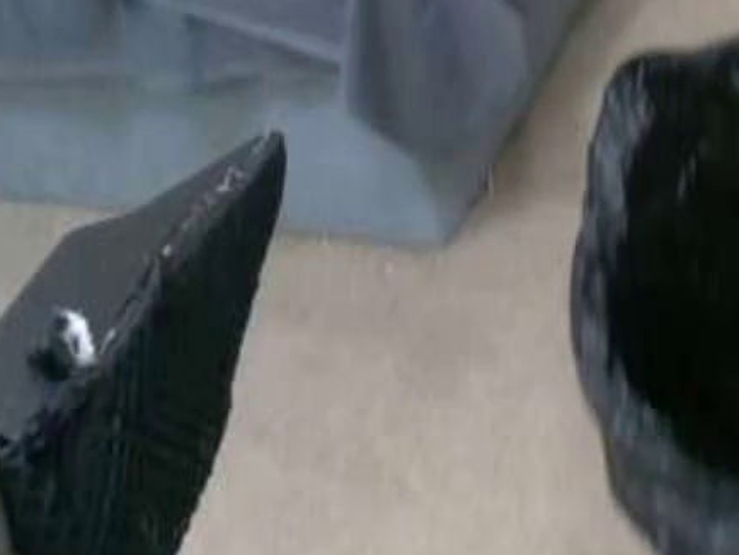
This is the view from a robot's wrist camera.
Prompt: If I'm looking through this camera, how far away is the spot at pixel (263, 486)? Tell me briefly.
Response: The spot at pixel (263, 486) is at a depth of 0.758 m.

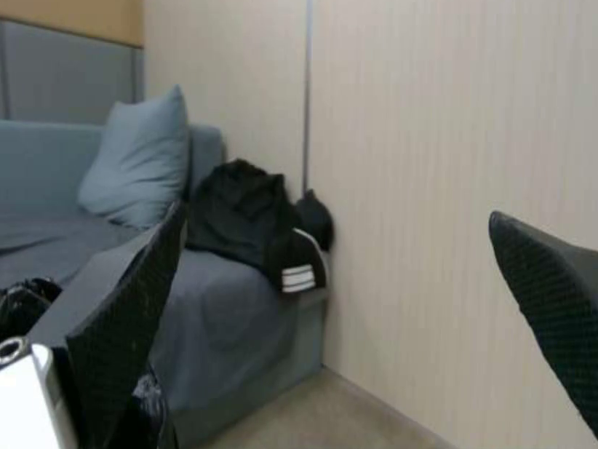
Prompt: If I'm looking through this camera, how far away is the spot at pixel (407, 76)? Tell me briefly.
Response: The spot at pixel (407, 76) is at a depth of 0.839 m.

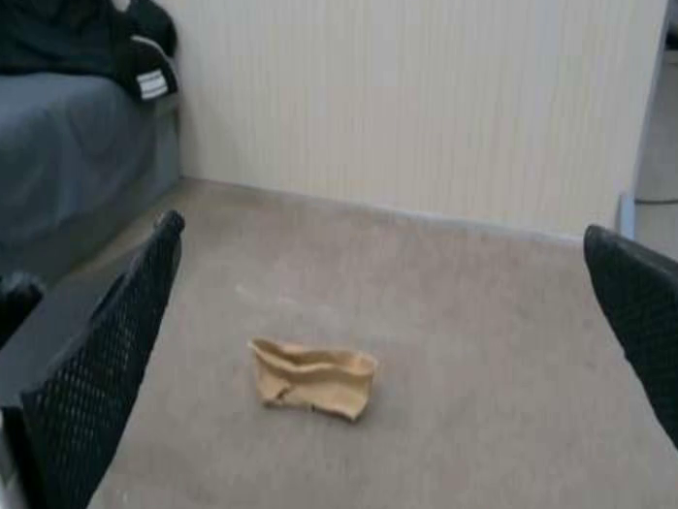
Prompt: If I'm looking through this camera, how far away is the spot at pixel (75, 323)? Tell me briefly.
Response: The spot at pixel (75, 323) is at a depth of 0.089 m.

